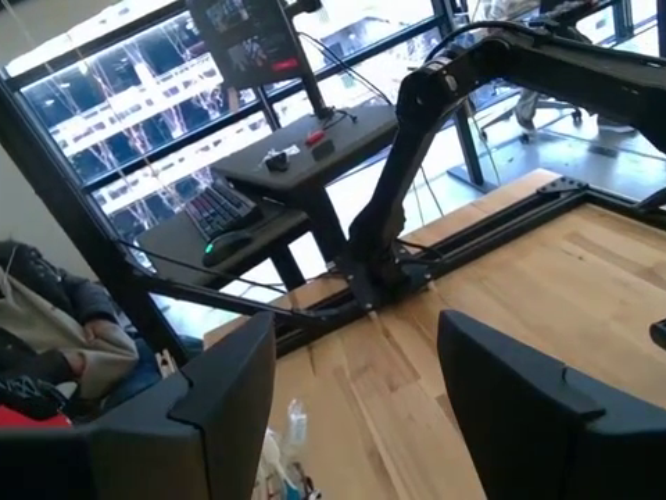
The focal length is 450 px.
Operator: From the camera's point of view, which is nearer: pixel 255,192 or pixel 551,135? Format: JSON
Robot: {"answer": "pixel 255,192"}
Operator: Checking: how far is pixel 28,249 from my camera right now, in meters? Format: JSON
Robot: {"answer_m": 1.45}
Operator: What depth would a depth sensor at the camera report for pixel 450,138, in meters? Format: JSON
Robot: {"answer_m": 3.46}
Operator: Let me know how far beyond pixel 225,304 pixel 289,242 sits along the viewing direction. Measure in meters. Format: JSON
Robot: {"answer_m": 0.37}
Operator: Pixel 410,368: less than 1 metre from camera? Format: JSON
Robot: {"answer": true}
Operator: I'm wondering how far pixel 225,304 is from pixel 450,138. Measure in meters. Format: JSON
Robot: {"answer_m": 3.12}
